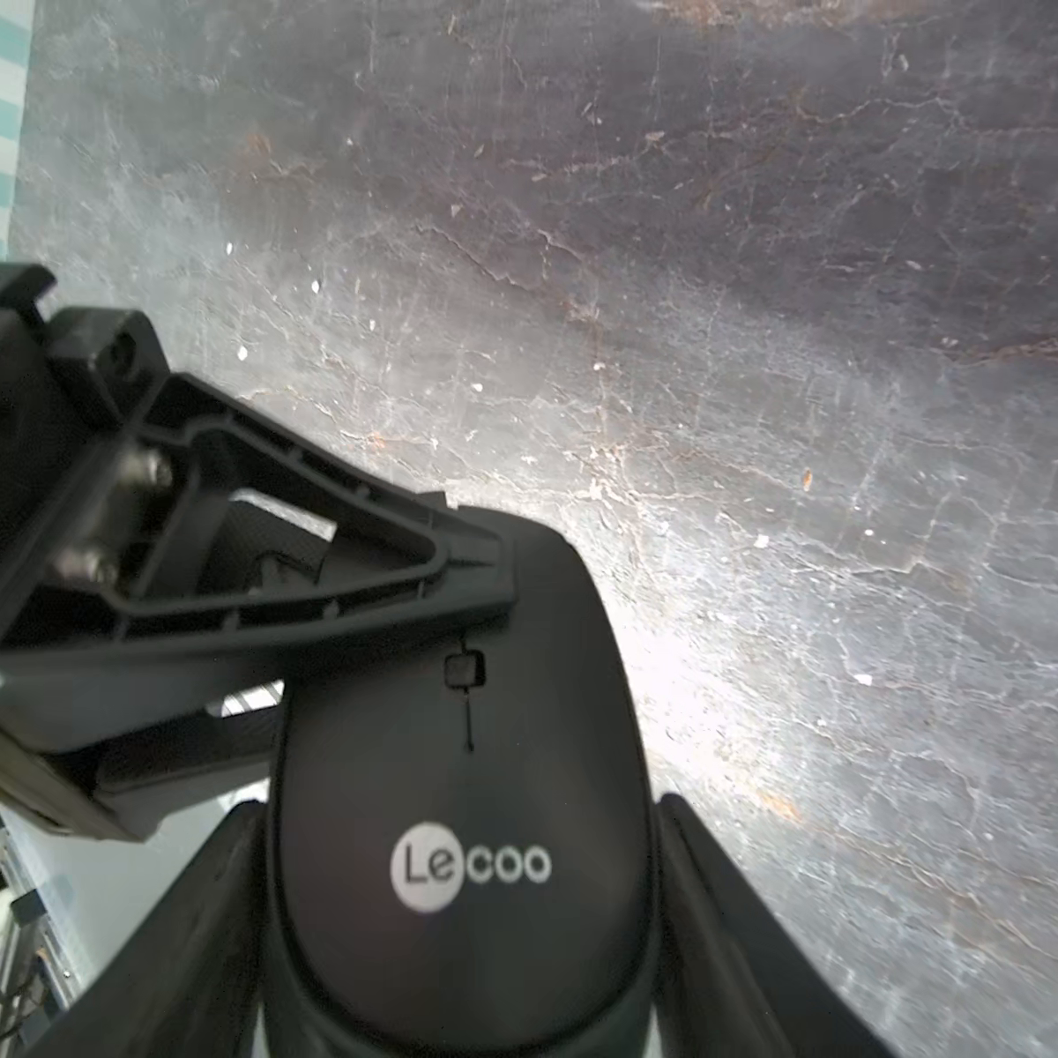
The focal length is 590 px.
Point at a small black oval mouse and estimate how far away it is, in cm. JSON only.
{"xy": [464, 861], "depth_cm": 7.9}
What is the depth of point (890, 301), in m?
0.187
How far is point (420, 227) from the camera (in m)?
0.283
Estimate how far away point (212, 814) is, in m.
0.436
